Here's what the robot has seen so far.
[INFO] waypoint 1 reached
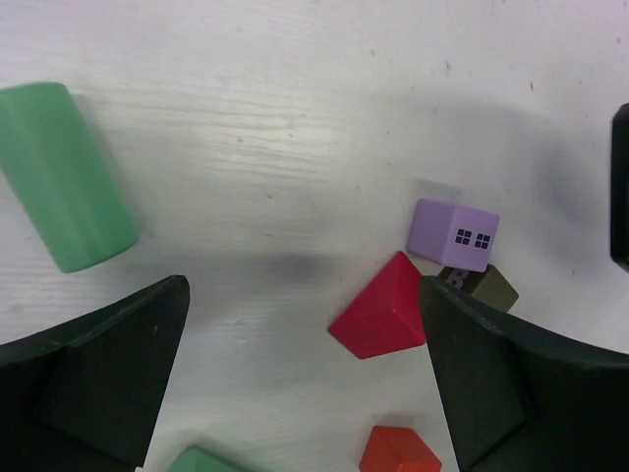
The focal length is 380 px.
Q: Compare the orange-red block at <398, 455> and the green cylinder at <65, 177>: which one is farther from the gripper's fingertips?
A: the orange-red block
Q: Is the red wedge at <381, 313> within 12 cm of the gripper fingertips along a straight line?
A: yes
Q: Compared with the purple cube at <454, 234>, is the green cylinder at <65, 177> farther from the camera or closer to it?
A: closer
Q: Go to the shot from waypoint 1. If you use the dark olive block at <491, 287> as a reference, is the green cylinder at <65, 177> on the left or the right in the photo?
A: left
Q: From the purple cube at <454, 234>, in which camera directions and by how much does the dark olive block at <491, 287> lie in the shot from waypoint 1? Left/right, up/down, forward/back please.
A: right 2.8 cm; down 2.8 cm; forward 2.1 cm
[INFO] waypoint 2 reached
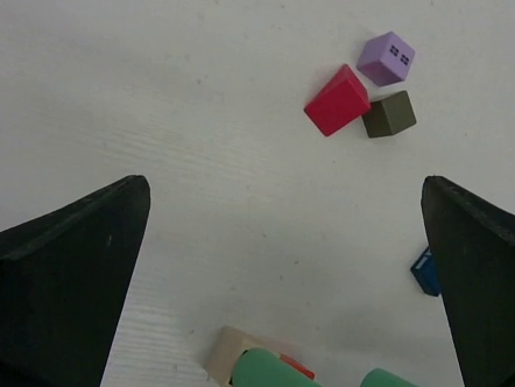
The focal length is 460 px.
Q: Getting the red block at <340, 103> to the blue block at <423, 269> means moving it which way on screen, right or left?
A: right
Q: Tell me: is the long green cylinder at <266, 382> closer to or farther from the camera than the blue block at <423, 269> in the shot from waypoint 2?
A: closer
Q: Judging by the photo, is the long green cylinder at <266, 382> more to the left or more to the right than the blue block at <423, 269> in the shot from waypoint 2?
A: left
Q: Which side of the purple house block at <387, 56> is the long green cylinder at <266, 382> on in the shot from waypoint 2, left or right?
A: left
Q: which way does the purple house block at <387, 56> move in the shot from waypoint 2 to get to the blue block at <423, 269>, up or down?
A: down
